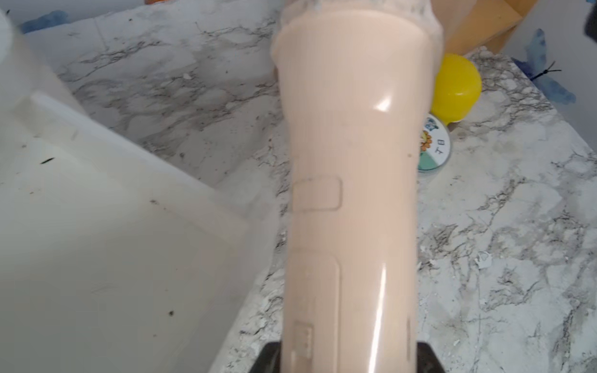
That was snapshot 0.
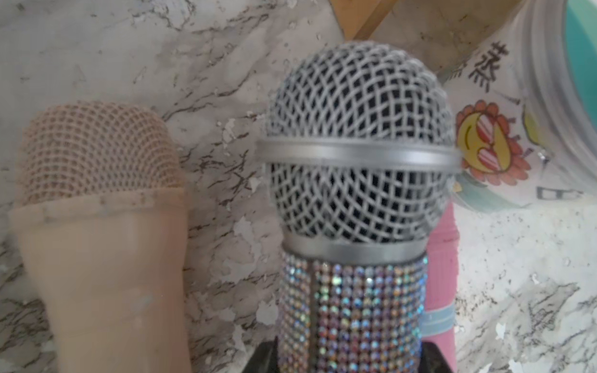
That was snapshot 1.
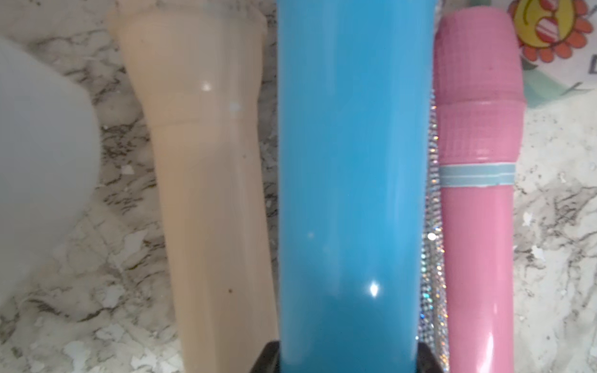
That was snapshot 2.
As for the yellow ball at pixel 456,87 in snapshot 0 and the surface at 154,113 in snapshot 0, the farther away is the surface at 154,113 in snapshot 0.
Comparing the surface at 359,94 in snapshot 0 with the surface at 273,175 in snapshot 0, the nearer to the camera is the surface at 359,94 in snapshot 0.
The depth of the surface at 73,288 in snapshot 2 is 13.4 cm.
